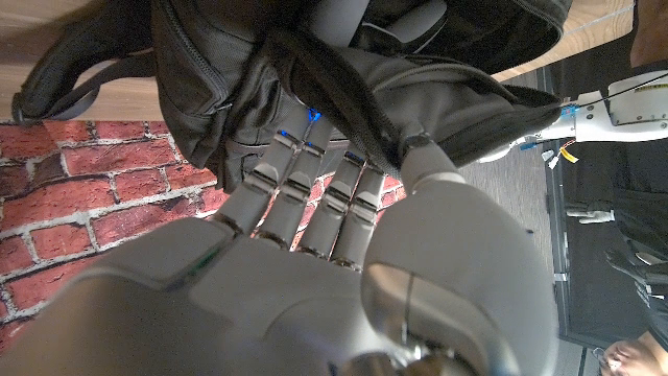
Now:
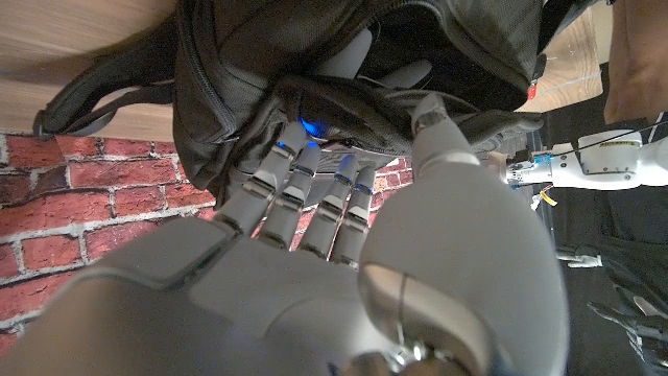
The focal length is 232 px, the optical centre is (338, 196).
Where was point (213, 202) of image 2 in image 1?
[215, 180]
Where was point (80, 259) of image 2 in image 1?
[91, 246]
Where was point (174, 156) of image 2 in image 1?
[170, 135]
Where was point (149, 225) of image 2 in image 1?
[154, 208]
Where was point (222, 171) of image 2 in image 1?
[219, 146]
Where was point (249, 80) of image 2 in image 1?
[235, 32]
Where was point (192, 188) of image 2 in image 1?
[193, 168]
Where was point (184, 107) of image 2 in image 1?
[167, 76]
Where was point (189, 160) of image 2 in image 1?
[182, 136]
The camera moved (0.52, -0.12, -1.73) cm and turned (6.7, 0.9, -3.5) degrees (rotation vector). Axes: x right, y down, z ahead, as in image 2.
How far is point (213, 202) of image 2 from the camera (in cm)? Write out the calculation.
Same point in image 1: (215, 180)
Lens distortion: small
Without the rotation = (215, 180) rotated by (-6.7, -0.9, 3.5) degrees = (211, 199)
Shift in y = 199 − 202 = -3 px, too small to triangulate
Depth ≈ 64.6 cm
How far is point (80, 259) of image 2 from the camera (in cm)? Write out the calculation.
Same point in image 1: (91, 246)
Lens distortion: small
Without the rotation = (91, 246) rotated by (-6.7, -0.9, 3.5) degrees = (72, 260)
Shift in x = 72 − 80 = -8 px, too small to triangulate
Depth ≈ 46.8 cm
